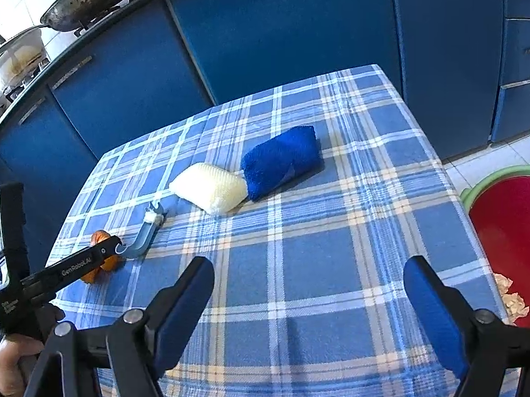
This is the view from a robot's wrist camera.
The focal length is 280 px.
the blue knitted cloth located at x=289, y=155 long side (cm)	8
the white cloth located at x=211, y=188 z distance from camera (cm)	25
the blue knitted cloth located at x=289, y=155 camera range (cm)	25
